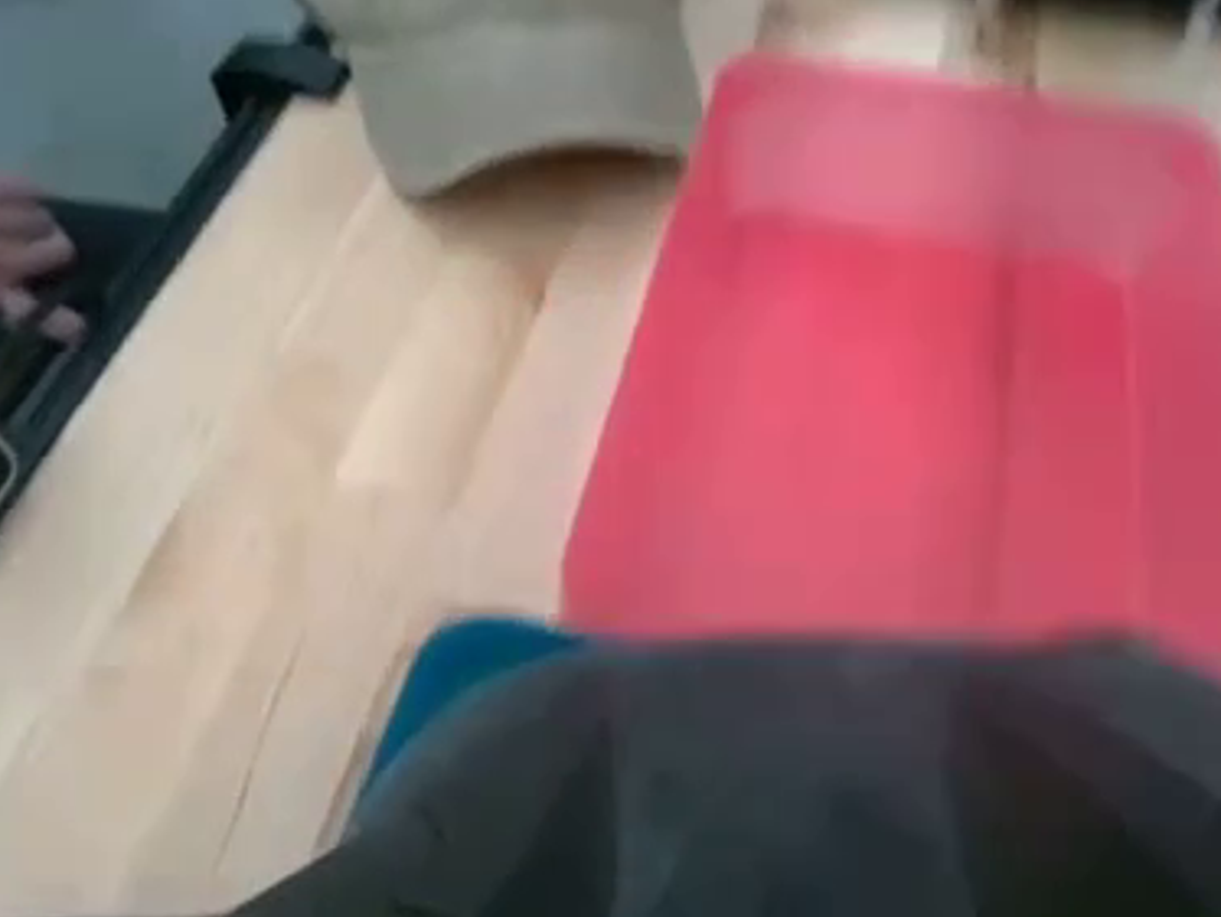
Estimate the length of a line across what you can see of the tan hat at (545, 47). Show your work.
Actual size ~ 14.9 cm
Endpoints: (354, 70), (681, 31)
Size in the image = sqrt((681 - 354)**2 + (70 - 31)**2) = 329 px
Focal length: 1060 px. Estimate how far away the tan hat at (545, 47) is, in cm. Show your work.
Depth = focal length * actual size / size in the image = 1060 * 14.9 / 329 = 48.0 cm
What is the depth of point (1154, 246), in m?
0.418
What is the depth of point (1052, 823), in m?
0.082
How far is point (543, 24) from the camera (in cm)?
44.5
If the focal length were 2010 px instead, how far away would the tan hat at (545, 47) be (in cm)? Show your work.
Depth = focal length * actual size / size in the image = 2010 * 14.9 / 329 = 91.0 cm
